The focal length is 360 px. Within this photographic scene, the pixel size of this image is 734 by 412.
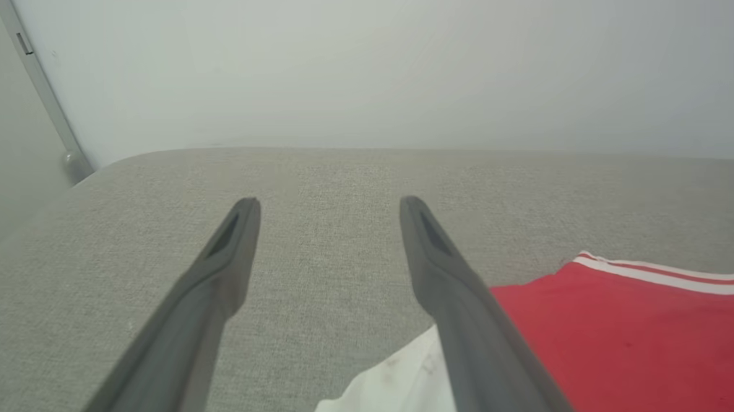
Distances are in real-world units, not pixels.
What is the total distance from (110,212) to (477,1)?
0.524 m

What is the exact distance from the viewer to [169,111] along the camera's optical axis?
0.620 metres

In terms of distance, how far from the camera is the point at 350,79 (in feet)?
1.848

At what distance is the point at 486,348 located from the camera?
0.065m

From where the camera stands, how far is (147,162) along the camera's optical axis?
1.341ft

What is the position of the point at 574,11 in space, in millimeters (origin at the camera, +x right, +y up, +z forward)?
(290, 272, 488)

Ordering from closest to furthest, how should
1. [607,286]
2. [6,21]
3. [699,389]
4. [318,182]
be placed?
[699,389]
[607,286]
[318,182]
[6,21]

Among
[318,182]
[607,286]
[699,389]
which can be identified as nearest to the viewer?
[699,389]

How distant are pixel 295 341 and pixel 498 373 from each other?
6.55 inches

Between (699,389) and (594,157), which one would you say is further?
(594,157)

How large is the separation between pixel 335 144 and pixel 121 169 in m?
0.339

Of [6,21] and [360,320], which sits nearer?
[360,320]

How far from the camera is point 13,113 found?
536 millimetres

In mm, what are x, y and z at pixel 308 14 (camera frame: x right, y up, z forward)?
(-87, 288, 509)

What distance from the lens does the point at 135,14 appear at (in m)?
0.519

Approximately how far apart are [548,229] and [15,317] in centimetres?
38.8

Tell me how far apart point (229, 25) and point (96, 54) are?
259 millimetres

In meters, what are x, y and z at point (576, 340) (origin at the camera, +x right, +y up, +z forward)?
(0.114, -0.073, 0.203)

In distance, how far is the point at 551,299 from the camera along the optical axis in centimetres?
22.4

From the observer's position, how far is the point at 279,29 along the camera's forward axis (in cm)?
52.4

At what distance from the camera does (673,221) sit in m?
0.292

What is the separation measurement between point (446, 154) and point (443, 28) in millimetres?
228
